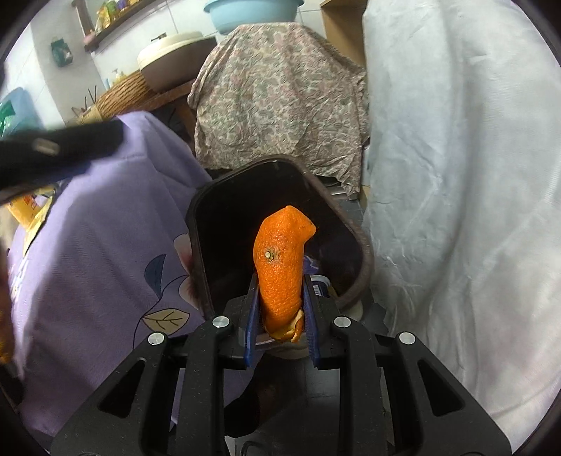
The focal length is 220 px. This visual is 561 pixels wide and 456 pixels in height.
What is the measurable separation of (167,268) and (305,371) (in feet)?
1.880

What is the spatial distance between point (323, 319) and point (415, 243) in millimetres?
331

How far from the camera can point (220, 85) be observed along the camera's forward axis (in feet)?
1.743

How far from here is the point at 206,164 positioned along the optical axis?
75.1 centimetres

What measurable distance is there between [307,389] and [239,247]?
0.492m

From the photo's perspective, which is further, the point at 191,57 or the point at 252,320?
the point at 191,57

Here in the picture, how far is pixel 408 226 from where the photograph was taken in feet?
1.112

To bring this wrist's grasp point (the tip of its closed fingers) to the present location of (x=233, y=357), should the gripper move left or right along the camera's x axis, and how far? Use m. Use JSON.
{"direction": "left", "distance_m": 0.017}

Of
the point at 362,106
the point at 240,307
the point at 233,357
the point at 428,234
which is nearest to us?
the point at 233,357

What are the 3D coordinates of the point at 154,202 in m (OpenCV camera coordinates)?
(-0.140, -0.026, 0.207)

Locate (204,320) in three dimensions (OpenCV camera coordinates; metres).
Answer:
(-0.088, 0.108, 0.222)

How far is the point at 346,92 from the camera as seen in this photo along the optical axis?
571 millimetres

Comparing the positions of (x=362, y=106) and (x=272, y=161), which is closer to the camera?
(x=272, y=161)

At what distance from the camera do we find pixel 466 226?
0.170 meters

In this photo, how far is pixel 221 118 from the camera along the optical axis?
24.28 inches

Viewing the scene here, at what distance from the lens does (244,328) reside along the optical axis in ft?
0.246

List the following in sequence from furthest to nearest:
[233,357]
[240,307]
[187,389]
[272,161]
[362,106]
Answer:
1. [362,106]
2. [272,161]
3. [240,307]
4. [233,357]
5. [187,389]

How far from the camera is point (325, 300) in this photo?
94 millimetres

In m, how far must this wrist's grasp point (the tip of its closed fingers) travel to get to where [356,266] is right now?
0.157

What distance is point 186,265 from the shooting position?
0.868 feet

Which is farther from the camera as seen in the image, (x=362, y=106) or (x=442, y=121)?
(x=362, y=106)

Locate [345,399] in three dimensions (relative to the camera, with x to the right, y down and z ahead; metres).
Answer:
(0.018, 0.048, 0.044)

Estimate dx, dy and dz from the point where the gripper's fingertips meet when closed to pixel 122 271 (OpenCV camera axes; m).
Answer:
(-0.136, 0.002, 0.016)

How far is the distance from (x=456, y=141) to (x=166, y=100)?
771 mm

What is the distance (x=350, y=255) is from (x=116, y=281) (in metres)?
0.266

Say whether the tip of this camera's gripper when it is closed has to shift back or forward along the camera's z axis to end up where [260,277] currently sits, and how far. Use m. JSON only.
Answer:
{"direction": "back", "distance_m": 0.024}

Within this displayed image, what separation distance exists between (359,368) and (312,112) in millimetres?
698
